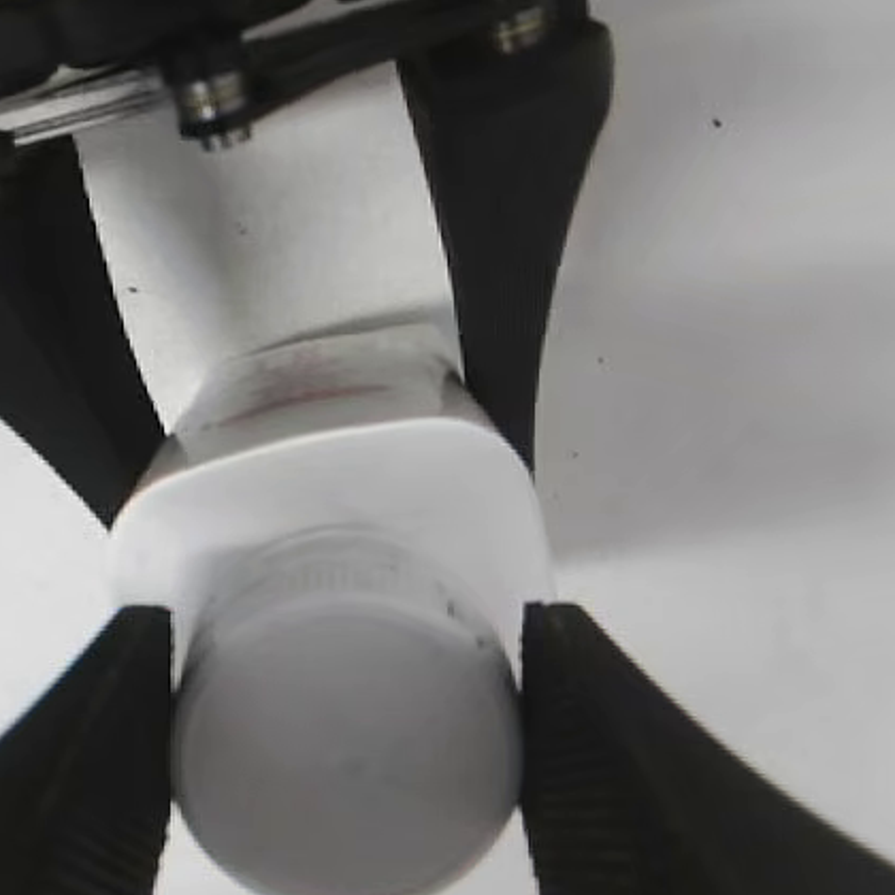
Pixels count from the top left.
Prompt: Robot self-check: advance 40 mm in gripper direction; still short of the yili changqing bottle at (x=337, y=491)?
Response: No

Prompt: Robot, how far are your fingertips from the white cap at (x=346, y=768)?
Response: ~0.013 m

